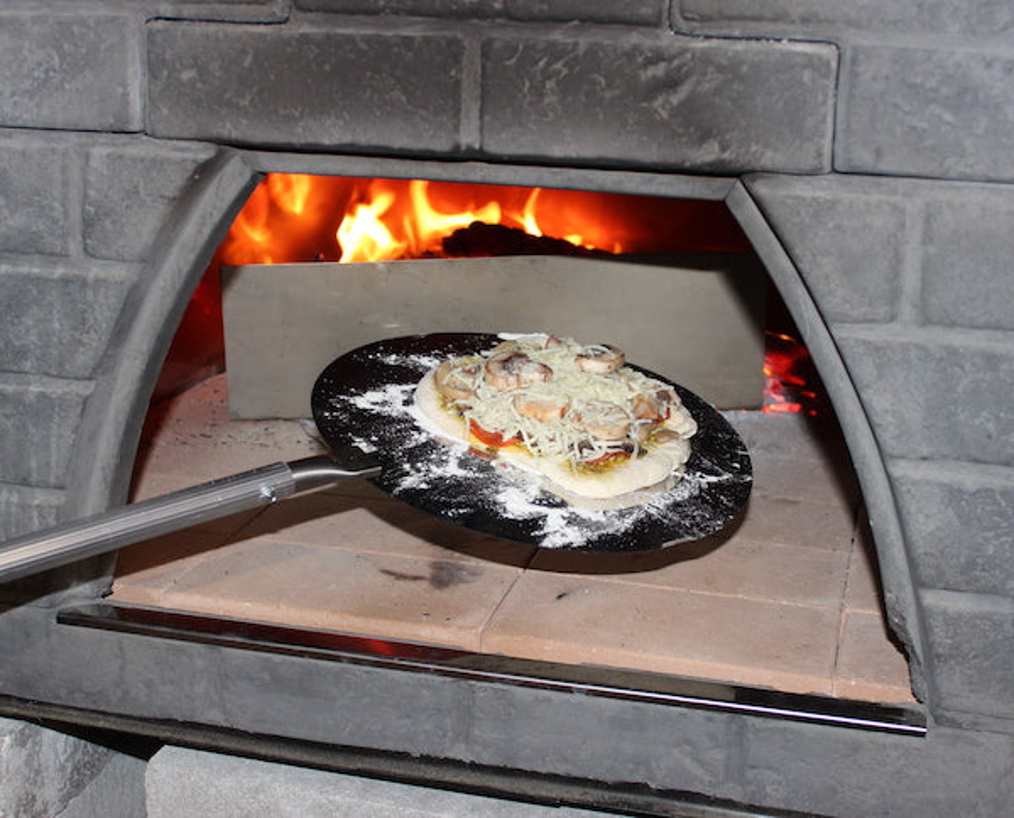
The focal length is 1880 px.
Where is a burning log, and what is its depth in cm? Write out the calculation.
Pixel: (509, 244)
Edges: (443, 239), (610, 254)
Size in pixels = √((610 − 443)² + (254 − 239)²) = 168 px
True size ≈ 14.4 cm
Distance = focal length × true size / size in pixels = 1880 × 14.4 / 168 = 161.1 cm
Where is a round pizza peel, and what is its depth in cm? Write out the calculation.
Pixel: (497, 485)
Edges: (311, 404), (737, 516)
Size in pixels = √((737 − 311)² + (516 − 404)²) = 440 px
True size ≈ 30.8 cm
Distance = focal length × true size / size in pixels = 1880 × 30.8 / 440 = 131.6 cm
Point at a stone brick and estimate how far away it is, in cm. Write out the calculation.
Pixel: (661, 102)
Edges: (482, 98), (830, 105)
Size in pixels = √((830 − 482)² + (105 − 98)²) = 348 px
True size ≈ 21.1 cm
Distance = focal length × true size / size in pixels = 1880 × 21.1 / 348 = 114.0 cm
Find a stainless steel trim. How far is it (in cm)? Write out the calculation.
Pixel: (497, 670)
Edges: (65, 609), (923, 724)
Size in pixels = √((923 − 65)² + (724 − 609)²) = 866 px
True size ≈ 56.5 cm
Distance = focal length × true size / size in pixels = 1880 × 56.5 / 866 = 122.7 cm
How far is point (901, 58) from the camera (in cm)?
110.3
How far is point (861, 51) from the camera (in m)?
1.108
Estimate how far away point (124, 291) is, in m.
1.232
